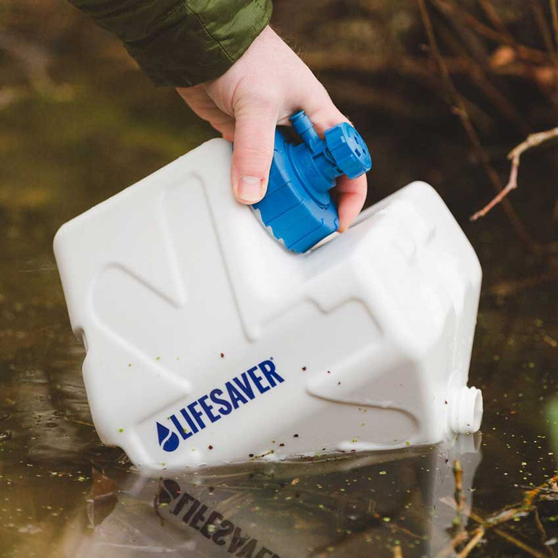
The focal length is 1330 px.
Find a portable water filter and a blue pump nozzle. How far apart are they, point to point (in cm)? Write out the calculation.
Portable water filter: pixel (268, 316), depth ~ 79.3 cm
Blue pump nozzle: pixel (310, 181), depth ~ 82.1 cm
Offset across the image ~ 8.6 cm
Depth offset = 82.1 - 79.3 = 2.8 cm
Straight-line distance = sqrt(offset across the image**2 + depth offset**2) = sqrt(8.6**2 + 2.8**2) = 9.0 cm
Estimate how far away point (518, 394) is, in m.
0.95
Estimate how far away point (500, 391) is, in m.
0.96
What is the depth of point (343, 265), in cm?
78.0
